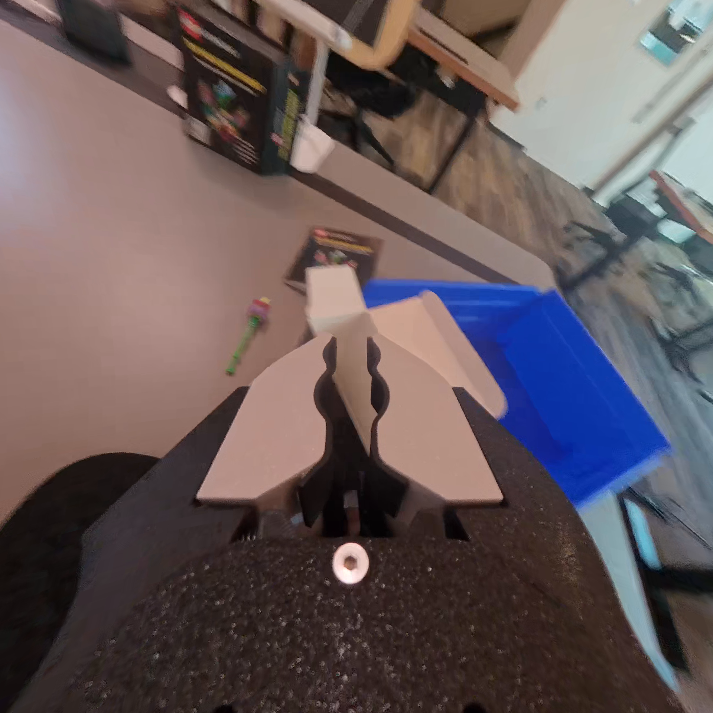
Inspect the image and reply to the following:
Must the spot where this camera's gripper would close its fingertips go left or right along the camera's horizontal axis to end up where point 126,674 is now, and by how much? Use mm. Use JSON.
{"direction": "left", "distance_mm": 28}

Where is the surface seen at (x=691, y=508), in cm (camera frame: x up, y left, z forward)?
(-79.5, -175.0, 156.4)

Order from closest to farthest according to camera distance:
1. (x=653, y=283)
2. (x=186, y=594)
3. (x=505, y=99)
(x=186, y=594) → (x=505, y=99) → (x=653, y=283)

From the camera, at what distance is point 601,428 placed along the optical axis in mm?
351

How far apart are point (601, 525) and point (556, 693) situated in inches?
17.22

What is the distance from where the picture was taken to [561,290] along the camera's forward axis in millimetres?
2237

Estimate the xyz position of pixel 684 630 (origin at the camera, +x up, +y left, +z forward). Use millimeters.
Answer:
(-1081, -1295, 1182)

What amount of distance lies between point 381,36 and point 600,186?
505.4 cm

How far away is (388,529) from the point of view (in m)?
0.23

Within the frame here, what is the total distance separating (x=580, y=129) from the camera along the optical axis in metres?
3.56

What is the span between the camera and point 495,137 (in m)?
3.73

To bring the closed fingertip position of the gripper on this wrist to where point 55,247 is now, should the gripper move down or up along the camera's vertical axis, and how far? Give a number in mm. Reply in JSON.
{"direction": "up", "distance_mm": 91}

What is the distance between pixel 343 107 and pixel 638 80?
3414mm

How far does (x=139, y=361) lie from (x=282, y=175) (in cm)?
36.0

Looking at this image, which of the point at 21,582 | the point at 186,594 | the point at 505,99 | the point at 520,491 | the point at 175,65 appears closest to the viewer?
the point at 186,594

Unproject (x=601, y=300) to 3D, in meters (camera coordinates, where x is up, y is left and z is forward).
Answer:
(0.458, -2.008, 2.452)

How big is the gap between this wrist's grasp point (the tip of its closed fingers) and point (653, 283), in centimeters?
440.9

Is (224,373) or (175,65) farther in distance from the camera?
(175,65)

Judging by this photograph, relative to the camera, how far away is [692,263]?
64.47 inches

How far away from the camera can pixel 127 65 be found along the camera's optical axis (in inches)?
17.57

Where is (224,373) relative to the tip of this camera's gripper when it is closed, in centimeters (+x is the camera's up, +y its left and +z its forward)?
(-2.3, 12.0, 13.0)

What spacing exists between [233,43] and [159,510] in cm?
47.3

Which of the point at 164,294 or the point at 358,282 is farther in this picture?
the point at 358,282

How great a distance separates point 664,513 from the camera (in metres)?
1.45

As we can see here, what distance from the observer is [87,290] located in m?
0.26

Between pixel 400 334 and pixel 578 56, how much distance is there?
15.982 ft
